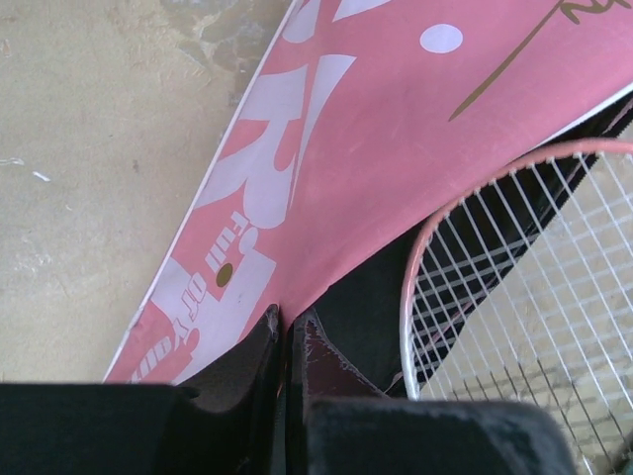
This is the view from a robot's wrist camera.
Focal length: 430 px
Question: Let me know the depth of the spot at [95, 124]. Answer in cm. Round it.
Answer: Around 25 cm.

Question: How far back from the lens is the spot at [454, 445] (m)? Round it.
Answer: About 0.03 m from the camera.

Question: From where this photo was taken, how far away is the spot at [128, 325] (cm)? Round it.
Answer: 26 cm.

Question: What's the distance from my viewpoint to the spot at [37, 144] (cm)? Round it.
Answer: Approximately 25 cm.

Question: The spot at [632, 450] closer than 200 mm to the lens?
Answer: nope

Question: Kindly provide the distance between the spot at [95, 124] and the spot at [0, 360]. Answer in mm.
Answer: ~152 mm

